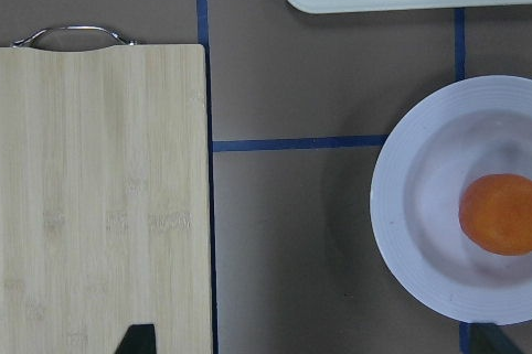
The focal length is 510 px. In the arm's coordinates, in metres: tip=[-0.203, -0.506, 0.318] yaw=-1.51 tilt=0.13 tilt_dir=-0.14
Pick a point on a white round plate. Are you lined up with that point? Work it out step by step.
White round plate: pixel (491, 124)
Spot straight below the gripper: (275, 218)
Gap right in the picture: about 0.199 m
Gap up in the picture: about 0.084 m
Picture right, in the arm's axes = (cos(yaw), sin(yaw)) = (cos(-1.51), sin(-1.51)) = (0.061, -0.998)
Picture up, in the arm's axes = (-sin(yaw), cos(yaw)) = (0.998, 0.061)
Move = gap right * picture right + gap up * picture up = 0.199 * (0.061, -0.998) + 0.084 * (0.998, 0.061) = (0.096, -0.193) m
Target = tip + move = (-0.203, -0.506) + (0.096, -0.193) = (-0.107, -0.699) m
Distance to move = sqrt(0.096^2 + (-0.193)^2) = 0.216 m
Lined up (within 0.02 m)? 0.216 >= 0.02, so no
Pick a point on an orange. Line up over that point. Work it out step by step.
Orange: pixel (506, 211)
Spot straight below the gripper: (275, 218)
Gap right in the picture: about 0.185 m
Gap up in the picture: about 0.010 m
Picture right, in the arm's axes = (cos(yaw), sin(yaw)) = (cos(-1.51), sin(-1.51)) = (0.061, -0.998)
Picture up, in the arm's axes = (-sin(yaw), cos(yaw)) = (0.998, 0.061)
Move = gap right * picture right + gap up * picture up = 0.185 * (0.061, -0.998) + 0.010 * (0.998, 0.061) = (0.021, -0.184) m
Target = tip + move = (-0.203, -0.506) + (0.021, -0.184) = (-0.182, -0.690) m
Distance to move = sqrt(0.021^2 + (-0.184)^2) = 0.185 m
Already lined up (within 0.02 m)? 0.185 >= 0.02, so no
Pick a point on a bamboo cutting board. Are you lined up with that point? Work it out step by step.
Bamboo cutting board: pixel (77, 156)
Spot straight below the gripper: (275, 218)
Gap right in the picture: about -0.181 m
Gap up in the picture: about 0.063 m
Picture right, in the arm's axes = (cos(yaw), sin(yaw)) = (cos(-1.51), sin(-1.51)) = (0.061, -0.998)
Picture up, in the arm's axes = (-sin(yaw), cos(yaw)) = (0.998, 0.061)
Move = gap right * picture right + gap up * picture up = -0.181 * (0.061, -0.998) + 0.063 * (0.998, 0.061) = (0.052, 0.184) m
Target = tip + move = (-0.203, -0.506) + (0.052, 0.184) = (-0.151, -0.322) m
Distance to move = sqrt(0.052^2 + 0.184^2) = 0.191 m
Lined up (within 0.02 m)? 0.191 >= 0.02, so no
